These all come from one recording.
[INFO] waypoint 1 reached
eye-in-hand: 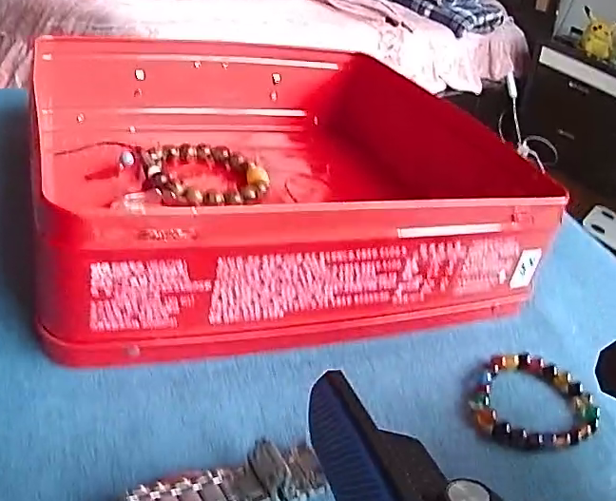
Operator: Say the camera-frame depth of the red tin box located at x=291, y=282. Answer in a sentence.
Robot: I'd say 21.5 centimeters.
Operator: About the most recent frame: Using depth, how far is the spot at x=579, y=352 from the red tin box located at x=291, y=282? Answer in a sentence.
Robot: I'd say 17.1 centimeters.
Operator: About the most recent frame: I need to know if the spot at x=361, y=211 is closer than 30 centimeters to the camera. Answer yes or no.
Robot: yes
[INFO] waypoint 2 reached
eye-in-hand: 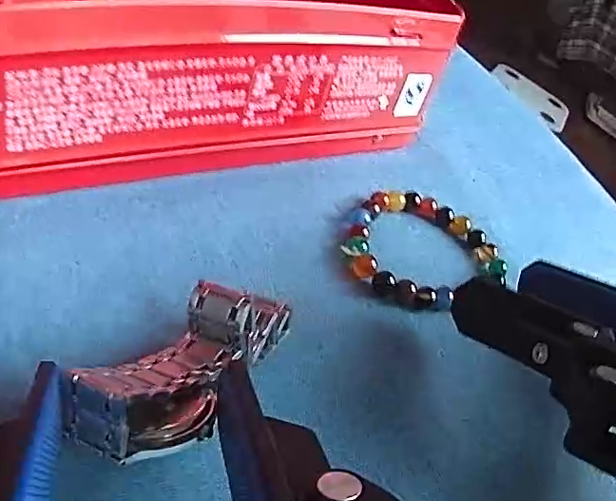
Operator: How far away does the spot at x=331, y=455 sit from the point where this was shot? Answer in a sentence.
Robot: The depth is 14.6 centimeters.
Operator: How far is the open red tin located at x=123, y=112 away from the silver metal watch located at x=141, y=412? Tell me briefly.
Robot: Close to 9.7 centimeters.
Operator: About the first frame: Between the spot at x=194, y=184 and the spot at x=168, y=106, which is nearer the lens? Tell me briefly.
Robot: The spot at x=194, y=184.
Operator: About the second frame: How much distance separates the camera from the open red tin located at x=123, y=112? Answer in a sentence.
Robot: That's 16.6 centimeters.
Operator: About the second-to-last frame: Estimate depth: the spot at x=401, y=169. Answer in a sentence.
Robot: Its depth is about 39.7 centimeters.
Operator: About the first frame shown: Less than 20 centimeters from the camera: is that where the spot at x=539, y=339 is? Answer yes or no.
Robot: no
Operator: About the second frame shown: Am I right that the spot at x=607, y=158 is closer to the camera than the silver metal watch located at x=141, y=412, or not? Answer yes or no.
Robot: no
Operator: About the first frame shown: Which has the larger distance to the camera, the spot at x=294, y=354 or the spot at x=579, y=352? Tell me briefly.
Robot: The spot at x=579, y=352.
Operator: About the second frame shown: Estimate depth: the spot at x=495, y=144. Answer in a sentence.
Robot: The depth is 30.3 centimeters.
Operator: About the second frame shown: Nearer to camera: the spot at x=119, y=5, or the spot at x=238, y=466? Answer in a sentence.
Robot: The spot at x=238, y=466 is in front.
